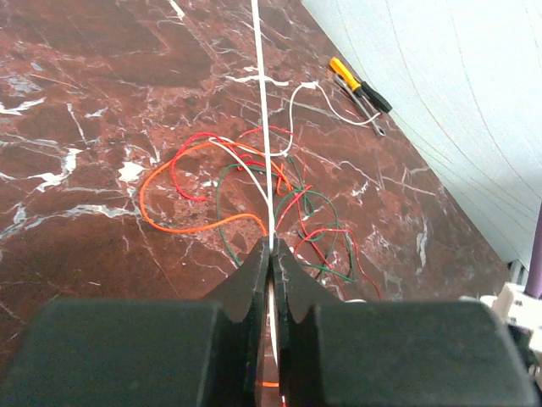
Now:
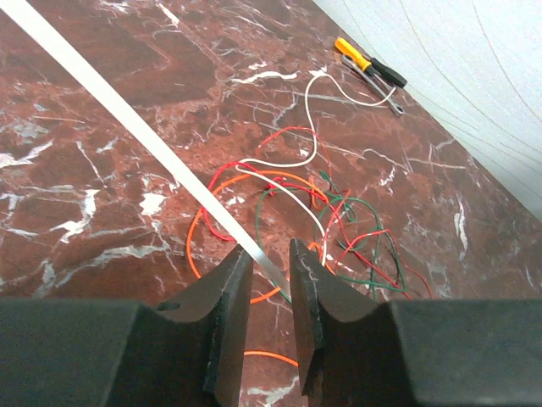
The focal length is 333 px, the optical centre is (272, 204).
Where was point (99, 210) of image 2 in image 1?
[78, 168]
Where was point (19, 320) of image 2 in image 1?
on the gripper
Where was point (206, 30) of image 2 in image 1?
[208, 28]
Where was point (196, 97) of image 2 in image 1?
[189, 85]
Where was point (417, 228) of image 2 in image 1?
[380, 239]
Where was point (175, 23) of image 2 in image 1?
[180, 16]
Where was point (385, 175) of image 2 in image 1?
[358, 187]
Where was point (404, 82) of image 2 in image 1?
[389, 108]
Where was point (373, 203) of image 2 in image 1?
[341, 209]
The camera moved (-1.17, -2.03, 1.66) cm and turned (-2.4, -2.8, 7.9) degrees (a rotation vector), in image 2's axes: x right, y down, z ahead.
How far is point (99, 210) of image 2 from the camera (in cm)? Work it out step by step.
In image 1: (78, 168)
Lens distortion: small
Without the rotation = (78, 168) rotated by (2.4, 2.8, -7.9) degrees = (95, 180)
Parallax in y = 180 - 210 = -30 px
Pixels from centre = 180 - 204 = -24 px
Depth = (focal length * move down - pixels from centre * move ahead) / parallax = (333 * (-2.03) - (-24) * 1.66) / (-30) = (-675.99 - (-39.84)) / (-30) = -636.15 / (-30) = 21.2 cm
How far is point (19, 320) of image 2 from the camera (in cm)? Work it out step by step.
In image 1: it moves with the camera, so can't triangulate
Estimated depth ~ 3.3 cm
